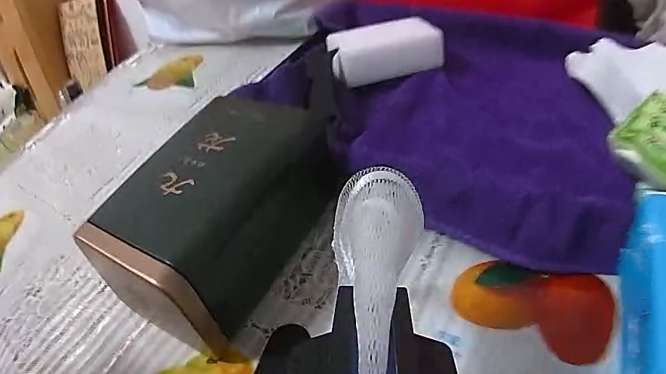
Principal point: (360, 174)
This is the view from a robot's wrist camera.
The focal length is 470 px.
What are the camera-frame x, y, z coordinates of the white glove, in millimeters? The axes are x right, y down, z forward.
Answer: 182, -77, 274
